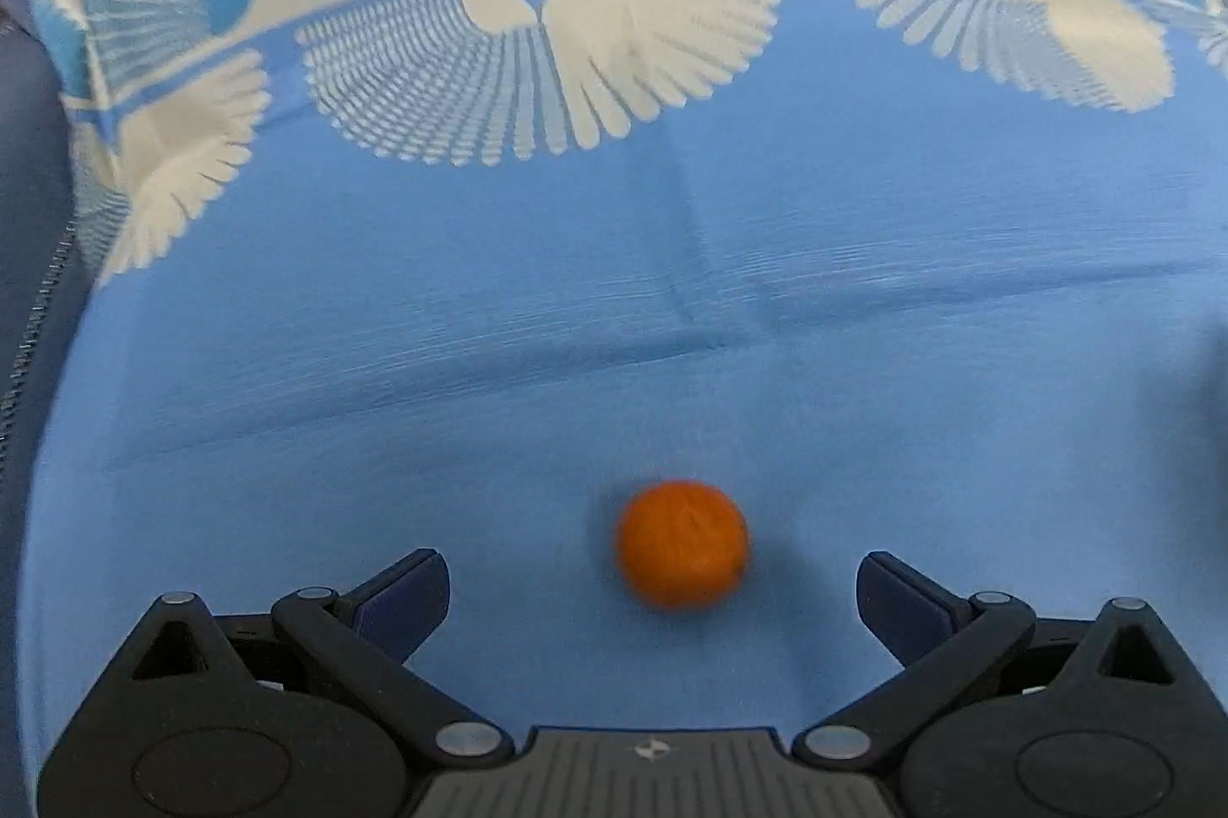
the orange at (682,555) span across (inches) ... 1.5
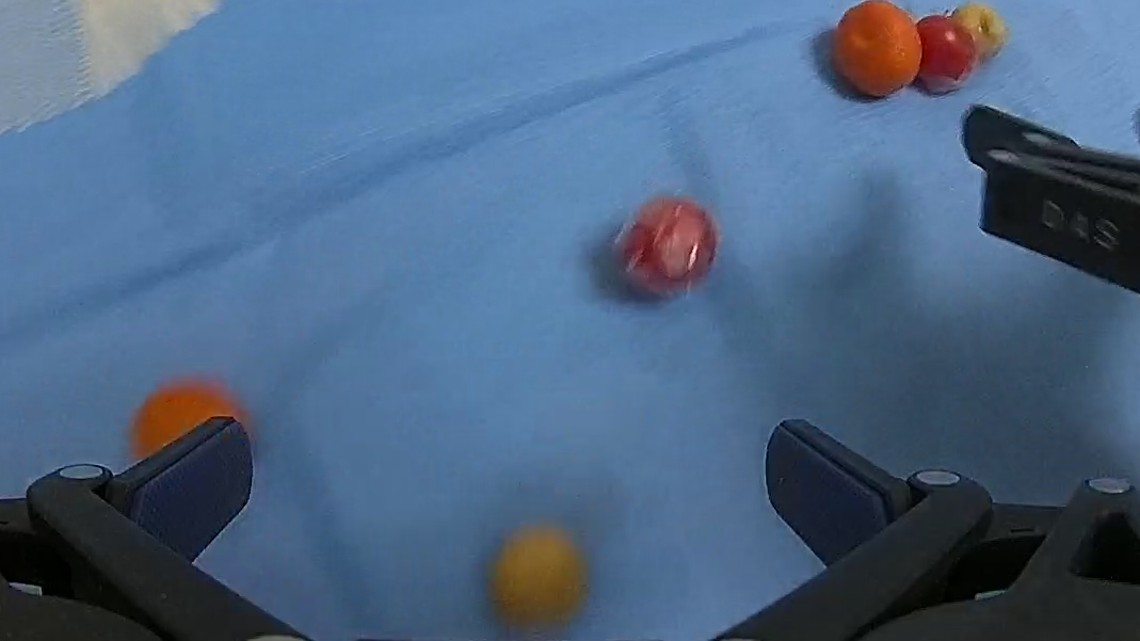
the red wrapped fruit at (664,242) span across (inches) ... 1.1
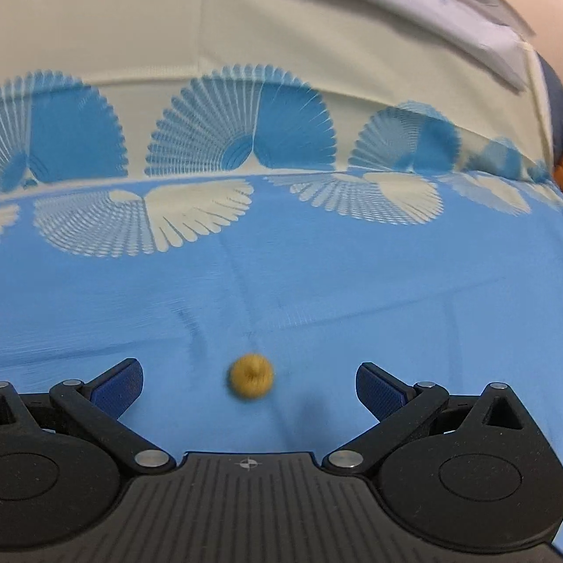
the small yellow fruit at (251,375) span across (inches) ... 1.1
